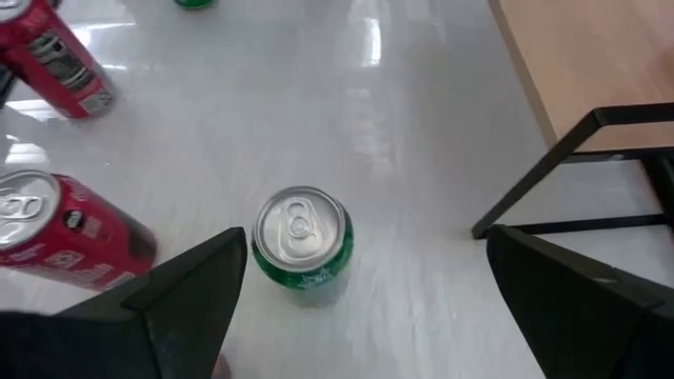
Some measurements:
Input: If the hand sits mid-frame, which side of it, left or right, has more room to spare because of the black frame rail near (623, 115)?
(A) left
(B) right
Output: A
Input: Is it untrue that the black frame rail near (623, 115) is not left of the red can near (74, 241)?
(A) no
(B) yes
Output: A
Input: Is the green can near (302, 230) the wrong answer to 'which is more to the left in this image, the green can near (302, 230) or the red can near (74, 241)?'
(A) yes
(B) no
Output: A
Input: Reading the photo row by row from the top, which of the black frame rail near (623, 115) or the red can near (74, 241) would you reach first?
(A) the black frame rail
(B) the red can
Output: A
